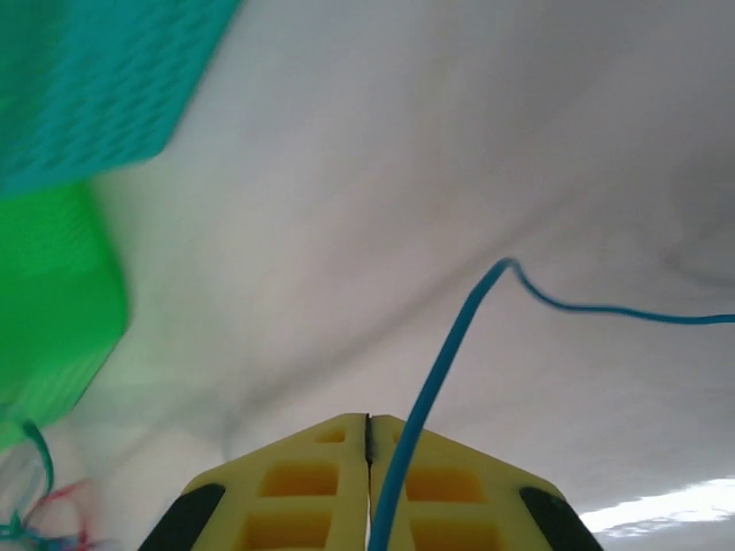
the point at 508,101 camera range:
13.2 cm
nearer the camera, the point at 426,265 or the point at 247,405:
The point at 426,265
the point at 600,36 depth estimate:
11.6 cm
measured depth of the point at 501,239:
13.9 cm
